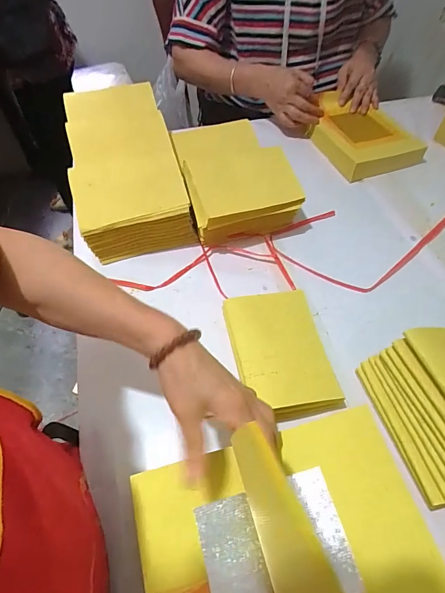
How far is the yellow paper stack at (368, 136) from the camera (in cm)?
75.9
